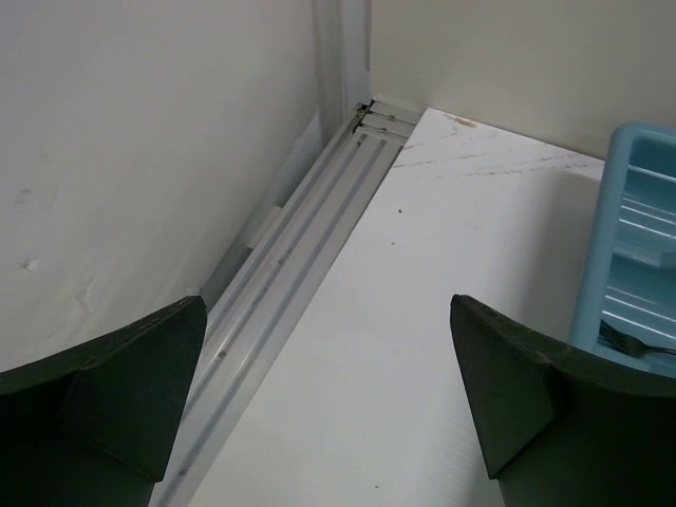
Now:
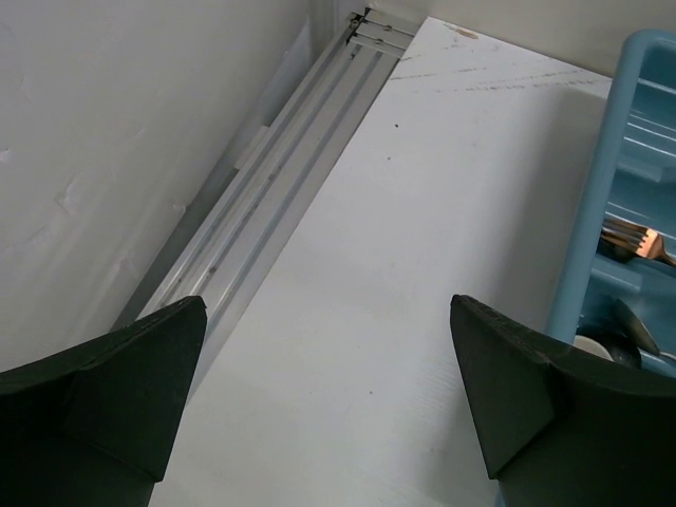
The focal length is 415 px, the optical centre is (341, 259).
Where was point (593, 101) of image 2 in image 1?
[587, 184]
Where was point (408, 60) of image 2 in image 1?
[410, 148]
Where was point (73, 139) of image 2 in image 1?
[97, 240]
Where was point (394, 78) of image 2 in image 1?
[397, 166]
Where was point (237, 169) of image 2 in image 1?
[251, 248]
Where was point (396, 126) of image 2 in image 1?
[400, 211]
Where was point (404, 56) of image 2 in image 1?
[406, 144]
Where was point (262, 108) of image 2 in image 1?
[274, 191]
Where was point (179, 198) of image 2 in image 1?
[193, 281]
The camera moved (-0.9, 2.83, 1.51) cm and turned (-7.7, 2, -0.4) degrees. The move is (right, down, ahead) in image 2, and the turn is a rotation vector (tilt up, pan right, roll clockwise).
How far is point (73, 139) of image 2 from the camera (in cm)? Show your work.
Match in image 1: (97, 240)
Lens distortion: small
Without the rotation = (97, 240) rotated by (7.7, -2, 0.4) degrees = (73, 181)
Shift in y = 181 - 139 = 42 px
Pixels from centre = 181 - 259 = -78 px
Depth = (focal length * move down - pixels from centre * move ahead) / shift = (415 * 2.83 - (-78) * 1.51) / 42 = (1174.45 - (-117.78)) / 42 = 1292.23 / 42 = 30.8 cm
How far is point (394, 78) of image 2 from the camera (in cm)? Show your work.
Match in image 1: (397, 166)
Lens distortion: small
Without the rotation = (397, 166) rotated by (7.7, -2, 0.4) degrees = (385, 106)
Shift in y = 106 - 78 = 28 px
Pixels from centre = 106 - 259 = -153 px
Depth = (focal length * move down - pixels from centre * move ahead) / shift = (415 * 2.83 - (-153) * 1.51) / 28 = (1174.45 - (-231.03)) / 28 = 1405.48 / 28 = 50.2 cm
